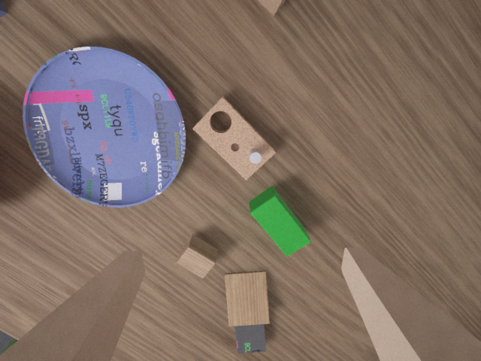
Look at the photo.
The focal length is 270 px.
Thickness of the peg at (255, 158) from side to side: 0.5 inches
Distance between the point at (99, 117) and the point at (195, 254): 7.5 inches
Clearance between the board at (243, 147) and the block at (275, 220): 1.1 inches
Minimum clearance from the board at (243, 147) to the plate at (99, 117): 0.3 inches
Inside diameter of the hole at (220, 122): 0.9 inches
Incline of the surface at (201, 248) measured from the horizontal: 90°
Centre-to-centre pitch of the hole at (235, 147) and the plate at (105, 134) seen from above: 5.5 inches
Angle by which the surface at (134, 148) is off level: 0°
